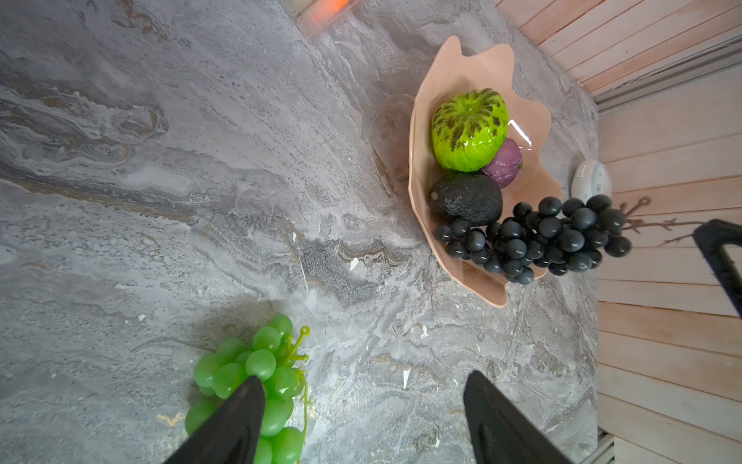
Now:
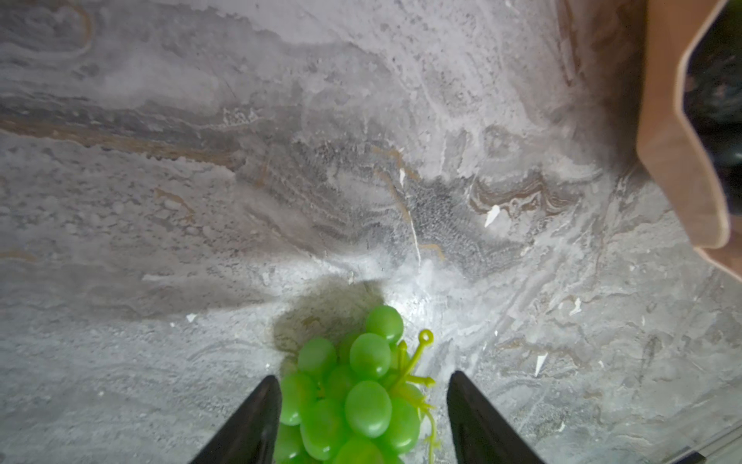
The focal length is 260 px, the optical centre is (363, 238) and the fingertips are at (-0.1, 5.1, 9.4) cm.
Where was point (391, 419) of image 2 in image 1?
[275, 370]
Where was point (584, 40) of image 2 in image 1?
[393, 177]
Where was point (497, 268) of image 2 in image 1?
[361, 299]
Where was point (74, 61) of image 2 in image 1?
[114, 166]
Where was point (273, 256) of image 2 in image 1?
[207, 279]
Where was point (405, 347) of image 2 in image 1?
[291, 340]
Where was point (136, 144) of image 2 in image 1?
[135, 208]
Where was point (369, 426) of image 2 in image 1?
[259, 371]
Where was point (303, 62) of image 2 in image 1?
[238, 176]
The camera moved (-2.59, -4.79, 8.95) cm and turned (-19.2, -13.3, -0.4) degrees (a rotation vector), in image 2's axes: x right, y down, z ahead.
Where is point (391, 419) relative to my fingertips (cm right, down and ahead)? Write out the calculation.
In image 1: (275, 370)
Lens distortion: small
Corrected for the turn = (275, 370) rotated by (19.2, 13.3, 0.4) degrees = (344, 269)
Disparity in y = 269 - 419 = -150 px
Pixels from centre = 269 - 238 = 31 px
Depth = (focal length * move down - pixels from centre * move ahead) / disparity = (260 * (-4.79) - 31 * 8.95) / (-150) = (-1245.4 - 277.45) / (-150) = -1522.85 / (-150) = 10.2 cm
Right of the camera: about 1.1 cm
Down from the camera: about 6.6 cm
Offset = (right, down, depth) - fingertips = (1.1, 6.6, 10.2) - (-0.1, 5.1, 9.4) = (1.2, 1.5, 0.8) cm
Would the fingertips close on that exact spot? maybe
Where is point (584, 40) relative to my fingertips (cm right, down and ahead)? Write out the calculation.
In image 1: (393, 177)
Lens distortion: small
Corrected for the turn = (393, 177) rotated by (19.2, 13.3, 0.4) degrees = (469, 65)
Disparity in x = 469 - 584 = -115 px
Pixels from centre = 469 - 363 = 106 px
Depth = (focal length * move right - pixels from centre * move ahead) / disparity = (260 * (-2.59) - 106 * 8.95) / (-115) = (-673.4 - 948.7) / (-115) = -1622.1 / (-115) = 14.1 cm
Right of the camera: about 12.0 cm
Down from the camera: about -10.1 cm
Offset = (right, down, depth) - fingertips = (12.0, -10.1, 14.1) - (-0.1, 5.1, 9.4) = (12.1, -15.2, 4.7) cm
Would the fingertips close on that exact spot? no
